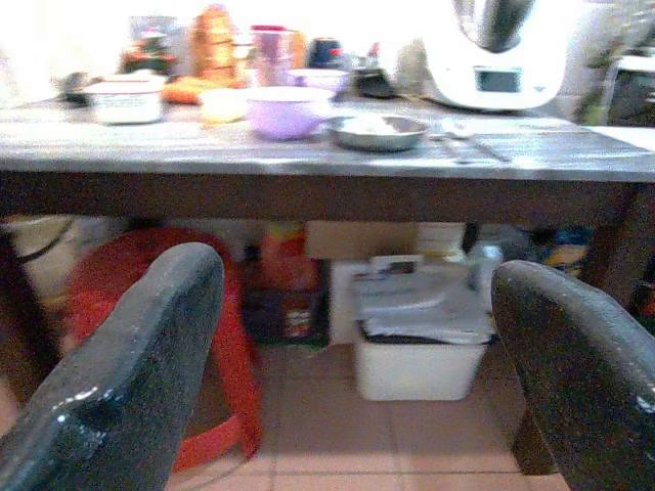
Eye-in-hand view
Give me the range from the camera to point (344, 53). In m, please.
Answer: Maybe 1.08 meters.
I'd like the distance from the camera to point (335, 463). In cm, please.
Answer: Approximately 94 centimeters.
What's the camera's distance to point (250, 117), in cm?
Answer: About 63 centimeters from the camera.
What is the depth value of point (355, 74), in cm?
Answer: I'd say 108 centimeters.
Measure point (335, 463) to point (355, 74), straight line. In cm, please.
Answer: My estimate is 95 centimeters.
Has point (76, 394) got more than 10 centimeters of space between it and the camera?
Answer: no
